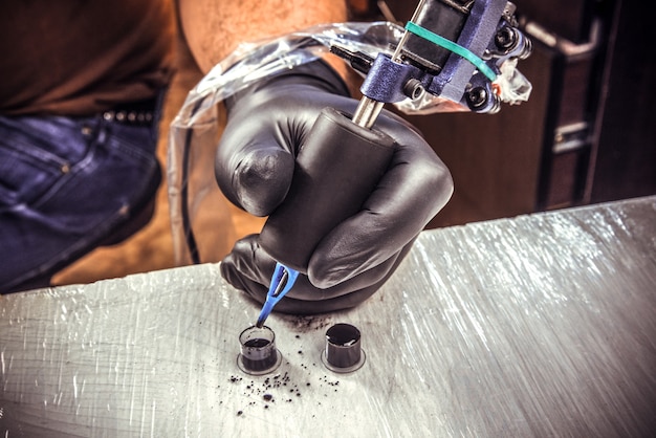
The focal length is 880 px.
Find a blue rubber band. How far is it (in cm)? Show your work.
Pixel: (452, 48)
Opposite edges: (407, 23), (496, 74)
Apparent span = √((496 − 407)² + (74 − 23)²) = 103 px
Physical span ≈ 4.8 cm
Depth = focal length × physical span ÷ apparent span = 880 × 4.8 ÷ 103 = 41.0 cm
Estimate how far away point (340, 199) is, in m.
0.435
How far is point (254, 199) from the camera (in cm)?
43.9
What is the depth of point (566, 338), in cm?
49.1
